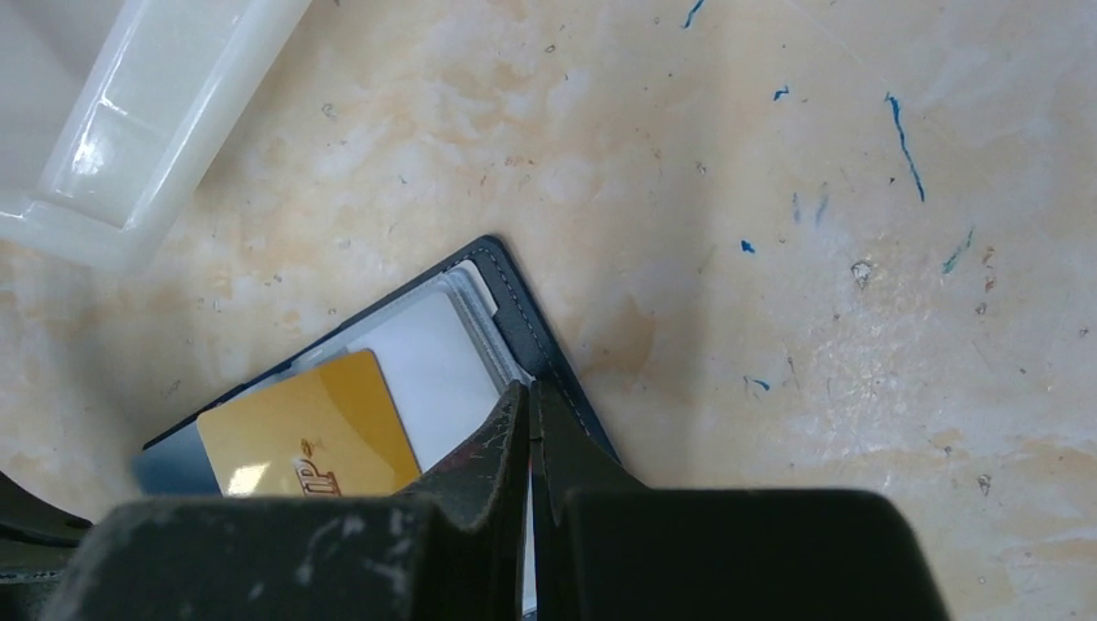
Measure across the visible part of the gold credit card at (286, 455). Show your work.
Actual size ~ 5.5 cm
Edge pixels: (219, 482), (396, 413)
Apparent size = sqrt((396 - 219)**2 + (482 - 413)**2) = 190 px
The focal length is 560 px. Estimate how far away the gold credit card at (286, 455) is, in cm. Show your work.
Depth = focal length * actual size / apparent size = 560 * 5.5 / 190 = 16.2 cm
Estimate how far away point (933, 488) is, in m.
0.132
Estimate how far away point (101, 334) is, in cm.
20.7
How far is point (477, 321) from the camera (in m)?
0.155
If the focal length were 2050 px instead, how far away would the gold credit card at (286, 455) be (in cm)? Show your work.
Depth = focal length * actual size / apparent size = 2050 * 5.5 / 190 = 59.3 cm
